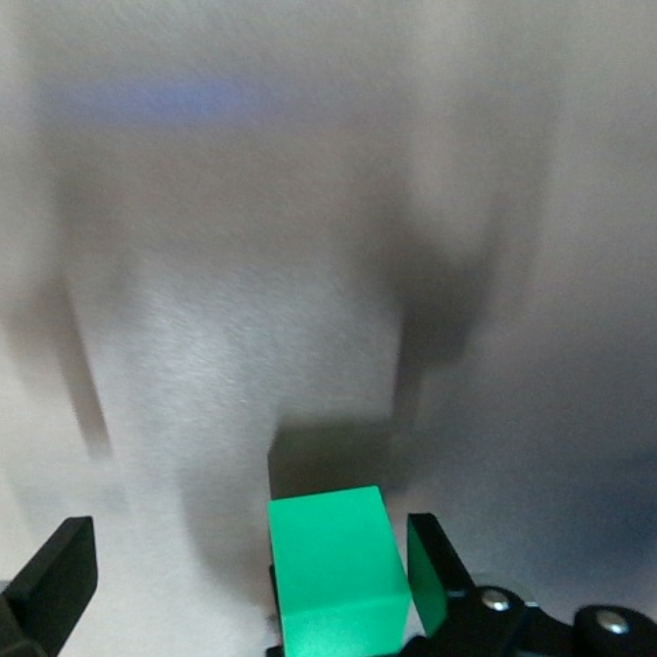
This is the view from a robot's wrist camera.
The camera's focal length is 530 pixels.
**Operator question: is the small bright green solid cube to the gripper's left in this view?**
No.

